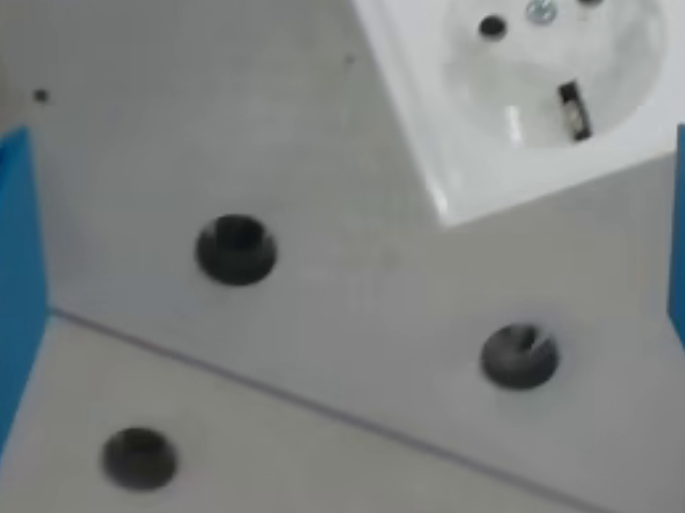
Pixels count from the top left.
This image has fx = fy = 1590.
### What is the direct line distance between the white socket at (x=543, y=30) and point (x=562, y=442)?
12.0 centimeters

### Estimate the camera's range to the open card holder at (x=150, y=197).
open card holder not visible

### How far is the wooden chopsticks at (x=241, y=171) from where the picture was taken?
wooden chopsticks not found

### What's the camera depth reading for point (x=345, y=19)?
33.2 centimeters

